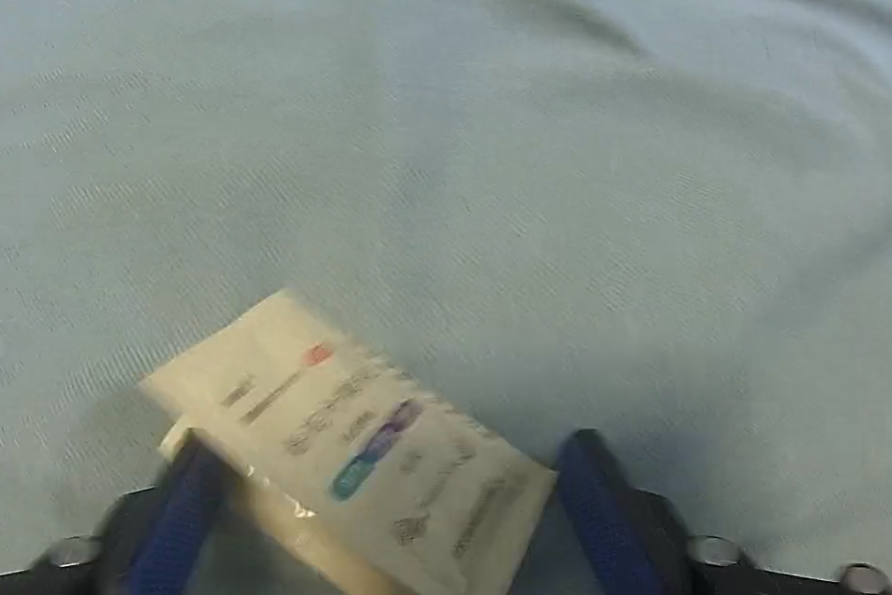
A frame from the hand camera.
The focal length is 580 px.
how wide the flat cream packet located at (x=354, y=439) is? 4.3 cm
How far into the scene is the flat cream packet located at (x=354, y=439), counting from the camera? 10.9 cm
